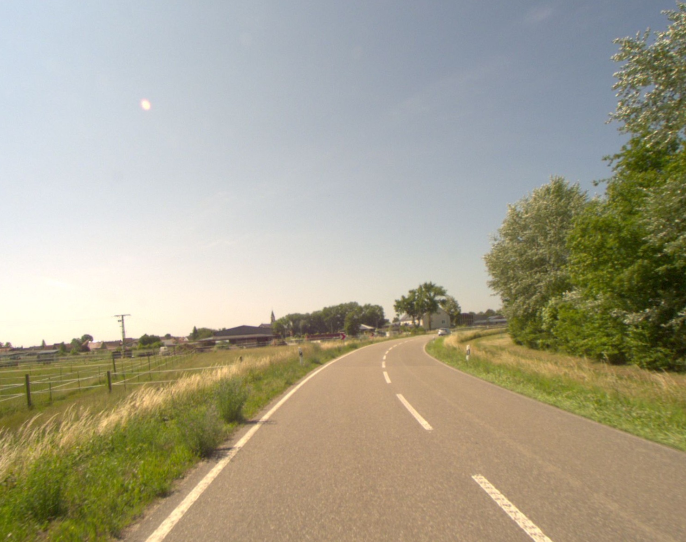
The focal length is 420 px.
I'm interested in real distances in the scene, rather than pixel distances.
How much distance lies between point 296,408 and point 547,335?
29.5 meters

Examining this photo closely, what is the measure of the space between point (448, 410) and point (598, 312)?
56.7 ft

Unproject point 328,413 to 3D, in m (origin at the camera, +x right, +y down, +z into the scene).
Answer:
(-0.31, 2.96, 8.39)

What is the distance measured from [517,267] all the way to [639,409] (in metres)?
31.1

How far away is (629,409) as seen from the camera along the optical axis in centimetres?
757

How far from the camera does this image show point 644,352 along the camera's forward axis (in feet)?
62.9

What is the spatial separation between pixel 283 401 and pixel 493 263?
3069 cm

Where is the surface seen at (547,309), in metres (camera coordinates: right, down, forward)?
(14.87, 2.99, 31.68)

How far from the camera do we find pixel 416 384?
13.1m

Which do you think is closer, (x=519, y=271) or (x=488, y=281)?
(x=519, y=271)

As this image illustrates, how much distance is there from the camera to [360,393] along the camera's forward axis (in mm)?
11189

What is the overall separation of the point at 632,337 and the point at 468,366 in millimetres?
8632

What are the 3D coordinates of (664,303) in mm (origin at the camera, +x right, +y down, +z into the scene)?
(13571, 1497, 18681)

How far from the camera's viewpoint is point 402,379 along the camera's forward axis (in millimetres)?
14195

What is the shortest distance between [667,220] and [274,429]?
1596cm

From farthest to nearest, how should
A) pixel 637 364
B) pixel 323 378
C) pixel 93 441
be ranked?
pixel 637 364 → pixel 323 378 → pixel 93 441

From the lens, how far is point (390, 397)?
33.9ft

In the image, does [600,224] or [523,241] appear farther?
[523,241]

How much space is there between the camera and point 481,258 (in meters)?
41.1

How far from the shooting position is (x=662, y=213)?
614 inches

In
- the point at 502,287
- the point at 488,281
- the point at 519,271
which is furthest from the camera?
the point at 488,281

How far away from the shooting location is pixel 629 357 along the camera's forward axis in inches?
811

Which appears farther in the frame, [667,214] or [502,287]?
[502,287]
